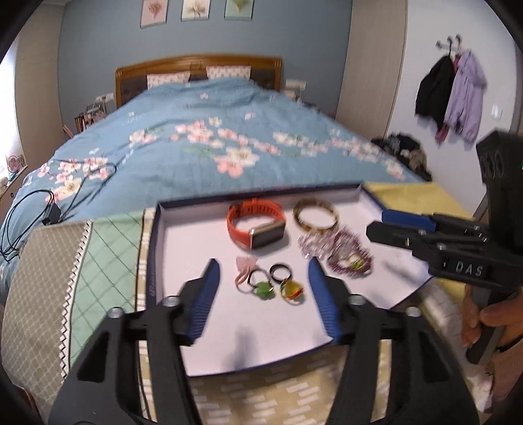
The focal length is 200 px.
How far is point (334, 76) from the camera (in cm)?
200.6
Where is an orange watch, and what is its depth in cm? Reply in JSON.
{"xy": [264, 235], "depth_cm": 20.0}
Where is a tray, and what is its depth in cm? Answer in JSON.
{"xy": [247, 331], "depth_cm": 14.1}
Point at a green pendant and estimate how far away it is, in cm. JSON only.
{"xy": [264, 289], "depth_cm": 16.9}
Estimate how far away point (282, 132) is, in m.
0.845
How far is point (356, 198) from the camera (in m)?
0.297
